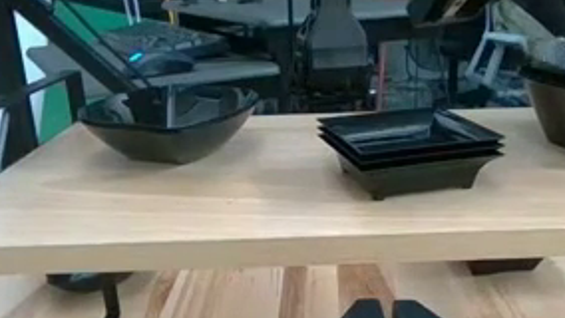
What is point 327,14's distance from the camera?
2.252 ft

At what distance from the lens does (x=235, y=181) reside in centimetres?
29.4

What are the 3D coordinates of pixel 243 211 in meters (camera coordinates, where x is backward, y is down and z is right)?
(-0.259, 0.021, -0.015)

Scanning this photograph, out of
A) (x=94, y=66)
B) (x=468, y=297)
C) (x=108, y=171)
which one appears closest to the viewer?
(x=108, y=171)

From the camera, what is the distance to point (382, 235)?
23.1 cm

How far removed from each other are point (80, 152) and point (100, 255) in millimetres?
130

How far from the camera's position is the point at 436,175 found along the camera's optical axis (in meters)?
0.267

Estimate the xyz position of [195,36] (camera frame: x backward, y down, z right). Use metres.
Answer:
(-1.794, -0.326, -0.231)

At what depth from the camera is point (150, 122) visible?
360mm

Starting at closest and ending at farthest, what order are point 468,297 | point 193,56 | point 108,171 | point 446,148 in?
1. point 446,148
2. point 108,171
3. point 468,297
4. point 193,56

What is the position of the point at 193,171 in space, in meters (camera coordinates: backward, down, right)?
(-0.311, 0.007, -0.042)

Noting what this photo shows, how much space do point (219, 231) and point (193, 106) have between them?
0.483ft

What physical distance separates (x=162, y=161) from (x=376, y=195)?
0.118m

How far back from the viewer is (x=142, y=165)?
32.7 cm

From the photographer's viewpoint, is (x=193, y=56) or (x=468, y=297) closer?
(x=468, y=297)

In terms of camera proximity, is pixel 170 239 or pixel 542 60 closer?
pixel 170 239

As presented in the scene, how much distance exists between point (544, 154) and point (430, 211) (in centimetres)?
9.6

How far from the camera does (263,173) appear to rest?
11.87 inches

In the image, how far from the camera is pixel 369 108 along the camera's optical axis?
0.779m

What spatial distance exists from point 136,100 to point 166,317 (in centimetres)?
18.8

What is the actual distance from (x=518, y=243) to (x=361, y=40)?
49.1 centimetres

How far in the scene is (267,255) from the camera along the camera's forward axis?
23.5 cm
